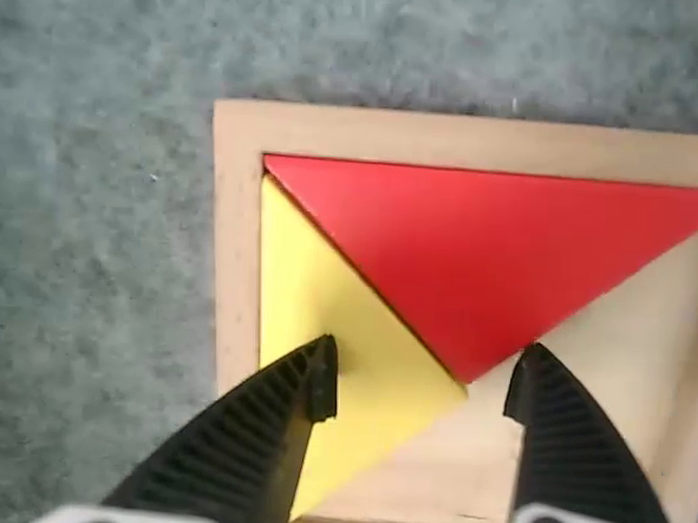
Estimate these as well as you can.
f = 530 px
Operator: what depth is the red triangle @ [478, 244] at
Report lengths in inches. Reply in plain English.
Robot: From the viewpoint of this photo, the red triangle @ [478, 244] is 4.5 in away.
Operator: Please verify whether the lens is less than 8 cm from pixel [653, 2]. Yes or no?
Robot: No.
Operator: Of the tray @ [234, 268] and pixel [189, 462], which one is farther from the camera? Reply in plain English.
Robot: Ranking pixel [189, 462] and the tray @ [234, 268] by depth, the farther comes out as the tray @ [234, 268].
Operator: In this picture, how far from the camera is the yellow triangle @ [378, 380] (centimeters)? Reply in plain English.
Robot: In this image, the depth of the yellow triangle @ [378, 380] is roughly 12.8 cm.
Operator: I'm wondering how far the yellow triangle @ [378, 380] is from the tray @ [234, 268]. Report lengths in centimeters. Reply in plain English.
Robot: The tray @ [234, 268] and the yellow triangle @ [378, 380] are 4.3 cm apart.
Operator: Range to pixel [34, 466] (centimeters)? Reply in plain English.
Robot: The z-distance from the camera to pixel [34, 466] is 15.2 cm.
